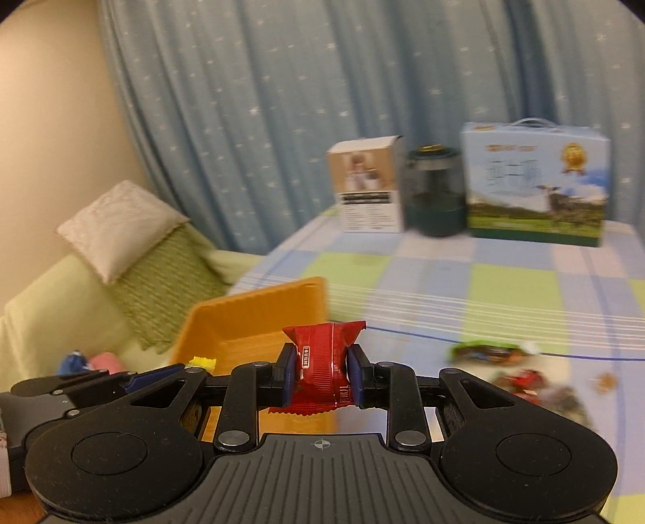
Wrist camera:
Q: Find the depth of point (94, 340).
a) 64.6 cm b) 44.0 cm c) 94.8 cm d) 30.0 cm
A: c
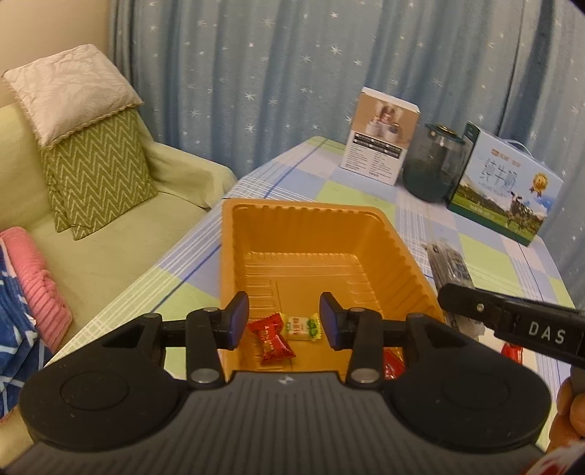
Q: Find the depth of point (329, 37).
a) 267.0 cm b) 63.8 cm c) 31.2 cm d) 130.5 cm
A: b
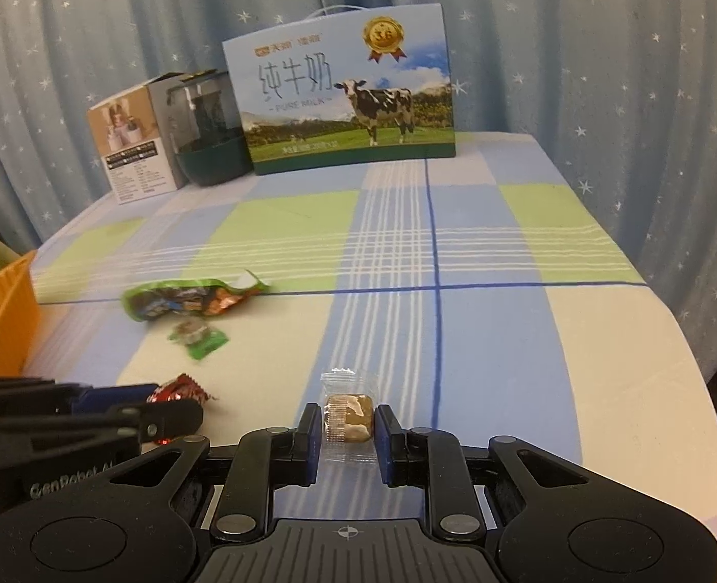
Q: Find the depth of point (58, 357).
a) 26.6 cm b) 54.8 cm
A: a
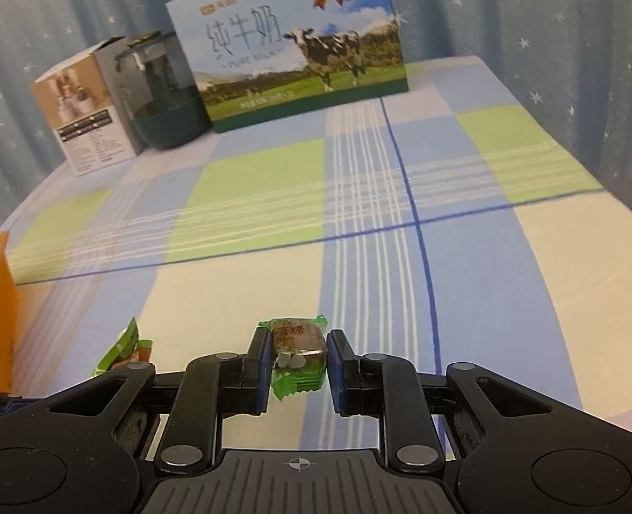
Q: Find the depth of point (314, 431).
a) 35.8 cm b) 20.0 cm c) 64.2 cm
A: b
